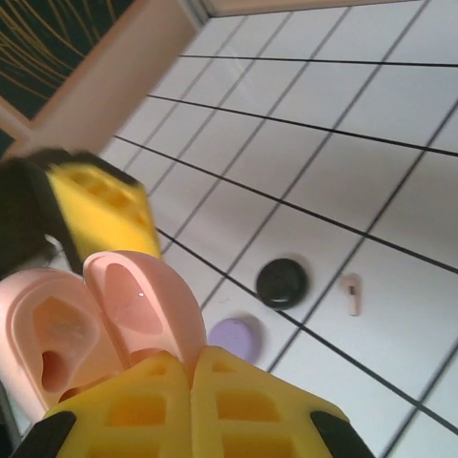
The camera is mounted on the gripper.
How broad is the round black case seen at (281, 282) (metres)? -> 0.048 metres.
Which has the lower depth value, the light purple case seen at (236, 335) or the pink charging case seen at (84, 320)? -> The pink charging case.
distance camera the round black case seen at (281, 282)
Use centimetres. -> 34.0 centimetres.
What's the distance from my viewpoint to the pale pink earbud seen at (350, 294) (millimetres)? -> 305 millimetres.
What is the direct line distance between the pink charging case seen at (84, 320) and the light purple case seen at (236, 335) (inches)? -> 10.7 inches.
